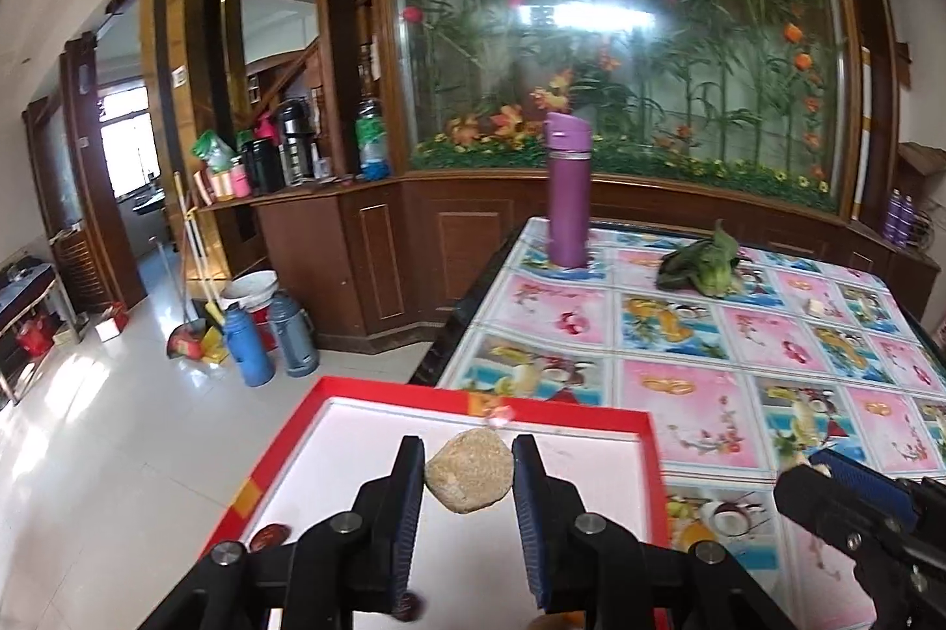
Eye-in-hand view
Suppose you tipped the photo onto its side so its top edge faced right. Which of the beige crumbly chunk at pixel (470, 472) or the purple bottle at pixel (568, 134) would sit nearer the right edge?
The purple bottle.
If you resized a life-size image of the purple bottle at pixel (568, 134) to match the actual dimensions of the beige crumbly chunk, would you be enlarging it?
No.
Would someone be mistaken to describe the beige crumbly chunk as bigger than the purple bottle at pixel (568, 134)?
Yes.
